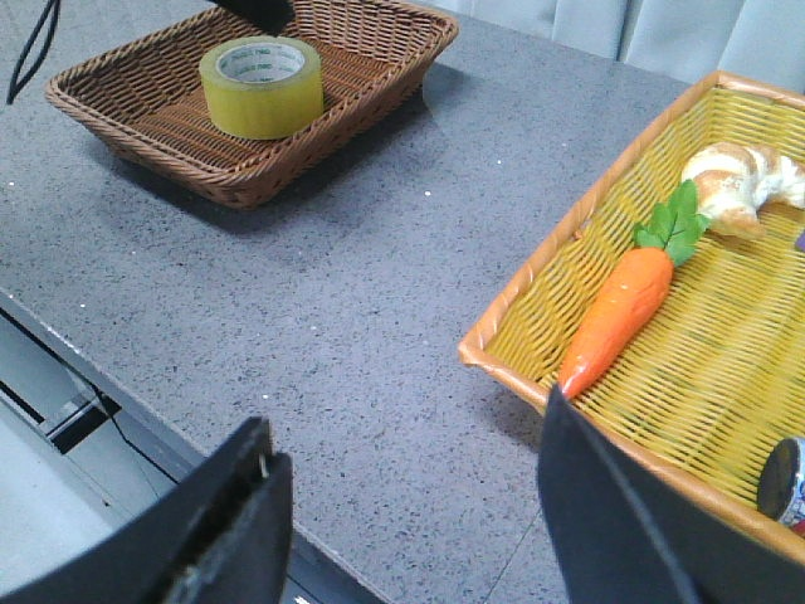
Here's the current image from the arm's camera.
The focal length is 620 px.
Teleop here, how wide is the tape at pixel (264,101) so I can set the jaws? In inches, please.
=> Just about 4.2 inches.
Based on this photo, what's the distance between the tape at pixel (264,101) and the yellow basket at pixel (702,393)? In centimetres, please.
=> Just about 41.7 centimetres.
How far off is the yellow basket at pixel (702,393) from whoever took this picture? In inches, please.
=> Roughly 15.4 inches.
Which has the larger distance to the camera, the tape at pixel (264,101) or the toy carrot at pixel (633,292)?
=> The tape is farther.
